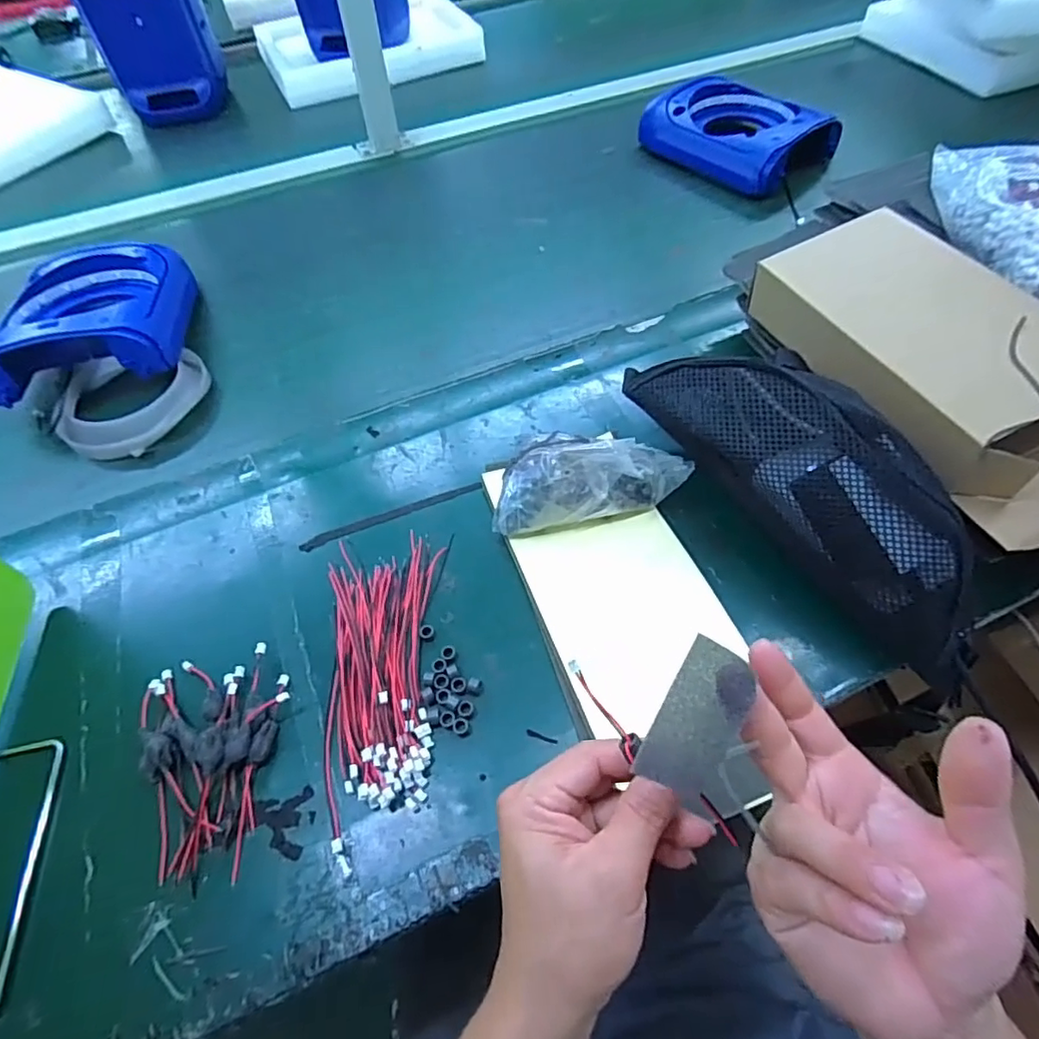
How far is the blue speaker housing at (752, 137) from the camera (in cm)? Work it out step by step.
Opposite edges: (653, 99), (830, 160)
Real size ≈ 25.5 cm
Size in the image = sqrt((830 - 653)^2 + (160 - 99)^2) = 187 px
Focal length ≈ 580 px
Distance = focal length * real size / size in the image = 580 * 25.5 / 187 = 79.1 cm
